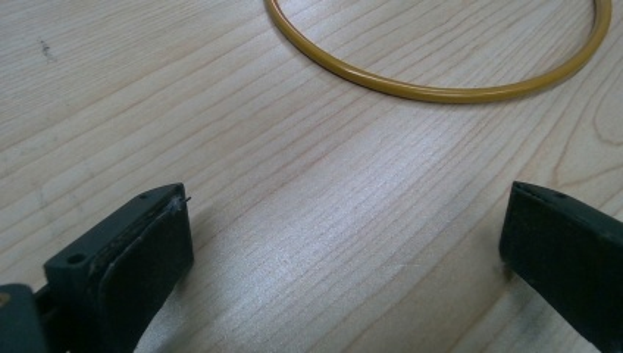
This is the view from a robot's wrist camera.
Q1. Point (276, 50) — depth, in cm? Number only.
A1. 14.8

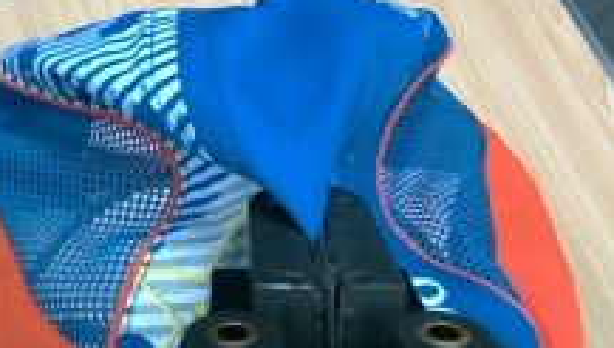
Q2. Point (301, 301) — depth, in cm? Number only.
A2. 8.1

